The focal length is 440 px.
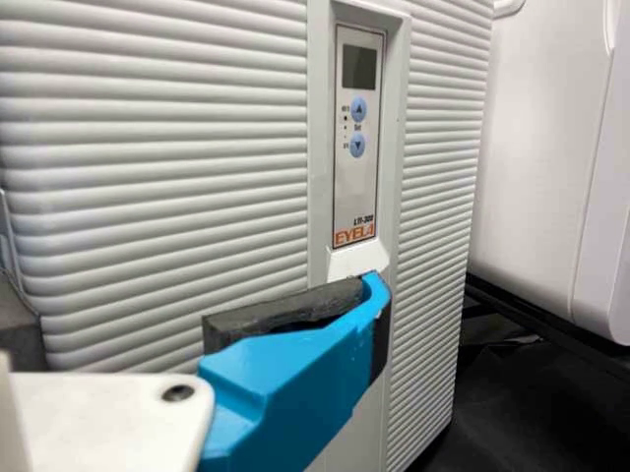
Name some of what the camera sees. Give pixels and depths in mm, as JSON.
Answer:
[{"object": "control panel", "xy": [357, 137], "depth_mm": 244}, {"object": "incubator door", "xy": [158, 177], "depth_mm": 172}]

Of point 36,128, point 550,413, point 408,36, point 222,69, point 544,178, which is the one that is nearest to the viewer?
point 36,128

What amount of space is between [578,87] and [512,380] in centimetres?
30.9

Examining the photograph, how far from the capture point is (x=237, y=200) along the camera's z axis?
0.651ft

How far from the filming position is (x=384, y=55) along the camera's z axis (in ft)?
0.805

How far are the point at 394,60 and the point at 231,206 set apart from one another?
0.422ft

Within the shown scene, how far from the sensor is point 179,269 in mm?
186

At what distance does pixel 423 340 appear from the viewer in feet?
1.102

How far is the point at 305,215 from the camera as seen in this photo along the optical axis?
0.228m

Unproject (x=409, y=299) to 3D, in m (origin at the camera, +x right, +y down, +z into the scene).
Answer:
(0.069, 0.047, 0.310)

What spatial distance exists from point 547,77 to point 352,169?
18.0cm

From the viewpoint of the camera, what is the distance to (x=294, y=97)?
0.686 feet

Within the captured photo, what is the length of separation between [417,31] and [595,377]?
0.407 meters

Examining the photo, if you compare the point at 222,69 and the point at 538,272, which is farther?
the point at 538,272

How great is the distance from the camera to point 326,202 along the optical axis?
236 mm

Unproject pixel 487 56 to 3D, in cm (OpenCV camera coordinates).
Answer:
(12.5, -12.5, 31.8)

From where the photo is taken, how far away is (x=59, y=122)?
0.147 meters

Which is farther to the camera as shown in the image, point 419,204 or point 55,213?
point 419,204
